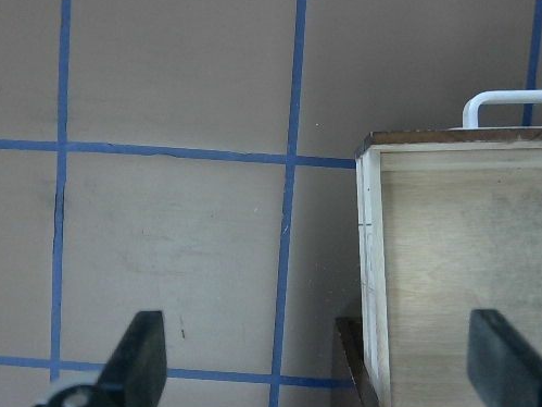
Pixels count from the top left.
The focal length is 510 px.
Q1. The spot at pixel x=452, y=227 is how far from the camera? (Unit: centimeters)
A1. 41.8cm or so.

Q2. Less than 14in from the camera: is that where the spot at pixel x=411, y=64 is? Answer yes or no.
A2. No

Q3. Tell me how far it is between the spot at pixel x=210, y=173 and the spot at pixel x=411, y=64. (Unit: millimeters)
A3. Straight line: 235mm.

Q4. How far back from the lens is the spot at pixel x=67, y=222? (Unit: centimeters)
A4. It's 53.9cm away.

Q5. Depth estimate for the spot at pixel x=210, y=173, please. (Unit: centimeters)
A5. I'd say 52.9cm.

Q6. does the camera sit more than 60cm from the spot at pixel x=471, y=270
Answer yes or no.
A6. No

